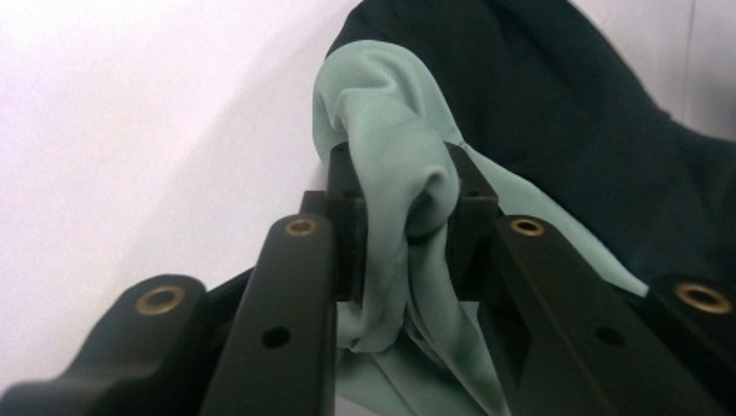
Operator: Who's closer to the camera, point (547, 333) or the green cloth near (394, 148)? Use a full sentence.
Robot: From the camera's viewpoint, the closer of point (547, 333) and the green cloth near (394, 148) is point (547, 333).
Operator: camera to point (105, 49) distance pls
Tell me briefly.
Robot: The depth of point (105, 49) is 0.144m.
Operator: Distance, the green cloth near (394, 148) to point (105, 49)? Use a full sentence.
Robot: In the real scene, the green cloth near (394, 148) and point (105, 49) are separated by 0.129m, point to point.
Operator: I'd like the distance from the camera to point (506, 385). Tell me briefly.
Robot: Along the camera's viewing axis, point (506, 385) is 0.073m out.
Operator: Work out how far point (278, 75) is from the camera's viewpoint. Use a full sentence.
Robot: From where the picture was taken, point (278, 75) is about 0.160m away.
